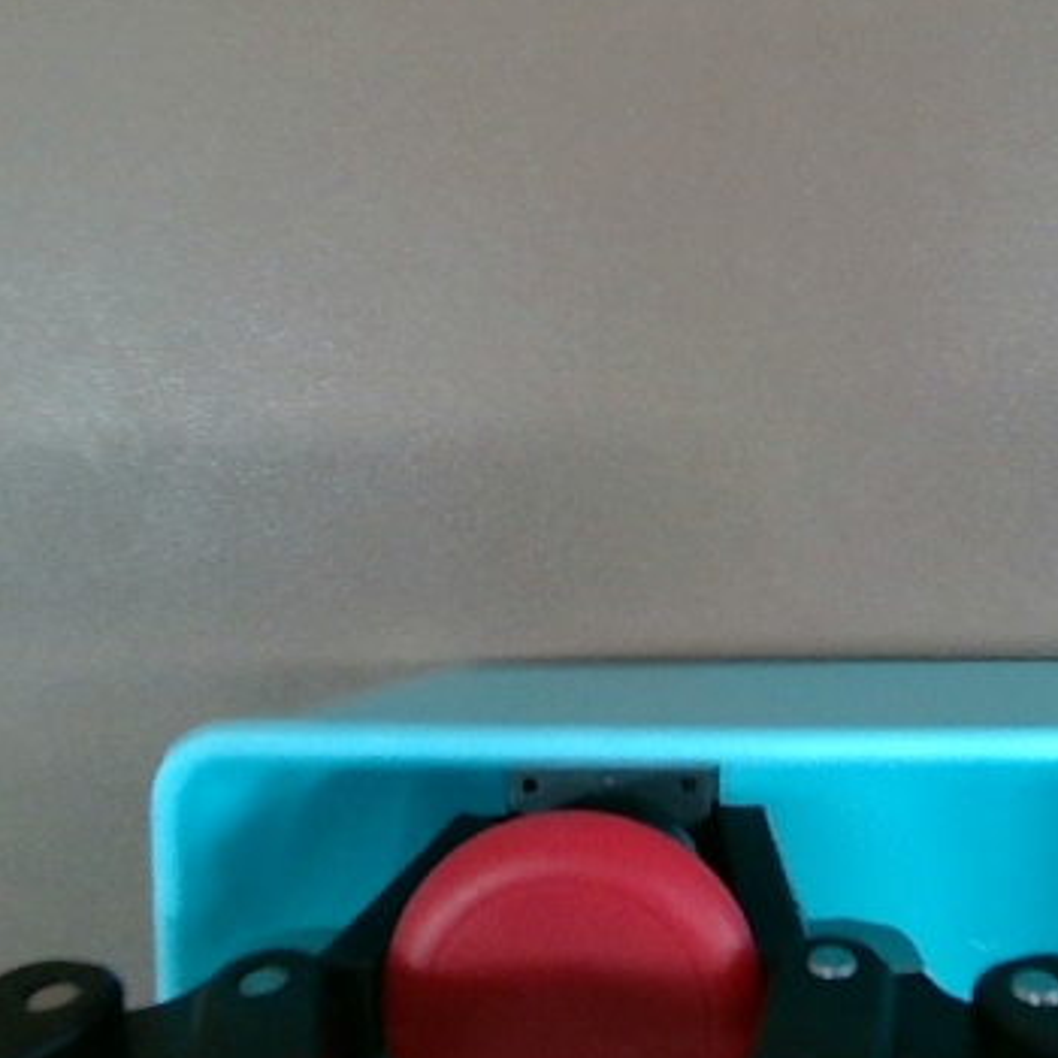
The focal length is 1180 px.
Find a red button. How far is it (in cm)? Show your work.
Location: (572, 989)
Edges: (385, 976), (760, 976)
Apparent size = 760 - 385 = 375 px
True size ~ 3.7 cm
Depth = focal length * true size / apparent size = 1180 * 3.7 / 375 = 11.6 cm
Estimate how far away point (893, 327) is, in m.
0.195
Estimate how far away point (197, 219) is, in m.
0.205
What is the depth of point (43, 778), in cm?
20.8
